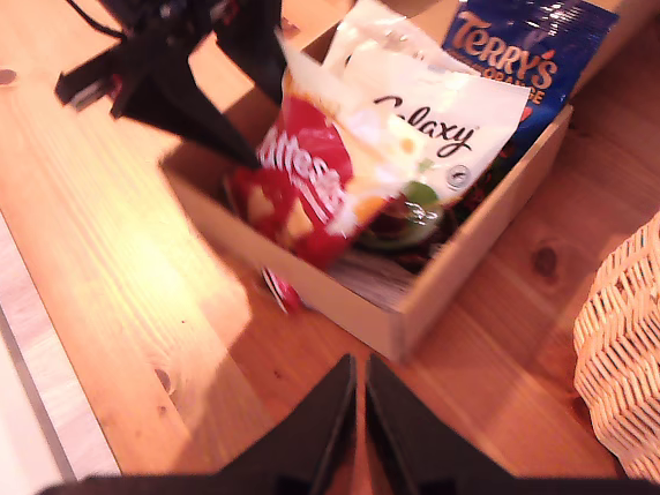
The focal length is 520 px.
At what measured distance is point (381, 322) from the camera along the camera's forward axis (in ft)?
0.925

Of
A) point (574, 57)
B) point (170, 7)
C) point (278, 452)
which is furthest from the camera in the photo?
point (574, 57)

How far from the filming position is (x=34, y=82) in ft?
1.738

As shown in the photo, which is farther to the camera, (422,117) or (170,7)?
(422,117)

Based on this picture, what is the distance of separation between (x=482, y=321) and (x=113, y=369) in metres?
0.240

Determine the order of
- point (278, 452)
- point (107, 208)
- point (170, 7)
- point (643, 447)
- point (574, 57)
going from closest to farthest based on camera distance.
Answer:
1. point (278, 452)
2. point (643, 447)
3. point (170, 7)
4. point (574, 57)
5. point (107, 208)

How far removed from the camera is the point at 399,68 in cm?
34.7

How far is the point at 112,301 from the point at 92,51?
0.311 m

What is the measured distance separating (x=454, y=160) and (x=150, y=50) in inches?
7.11

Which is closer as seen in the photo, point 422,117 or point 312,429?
point 312,429

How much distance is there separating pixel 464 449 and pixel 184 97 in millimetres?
250

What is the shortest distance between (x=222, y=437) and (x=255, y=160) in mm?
165

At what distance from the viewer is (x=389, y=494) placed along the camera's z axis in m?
0.092

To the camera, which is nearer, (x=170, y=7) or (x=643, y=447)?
(x=643, y=447)

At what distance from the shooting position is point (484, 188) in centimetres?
34.5

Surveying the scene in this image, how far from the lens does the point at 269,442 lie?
0.288ft

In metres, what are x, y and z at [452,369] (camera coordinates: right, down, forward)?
(0.076, 0.075, 0.317)

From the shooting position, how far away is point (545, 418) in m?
0.294

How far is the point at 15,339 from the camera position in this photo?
364 mm

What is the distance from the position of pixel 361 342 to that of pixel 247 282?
0.306 feet

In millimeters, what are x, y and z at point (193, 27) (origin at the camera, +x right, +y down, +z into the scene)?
(-75, -122, 298)

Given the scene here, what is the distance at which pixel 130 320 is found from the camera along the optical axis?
361mm

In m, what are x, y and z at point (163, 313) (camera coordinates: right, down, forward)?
(-0.114, 0.045, 0.362)
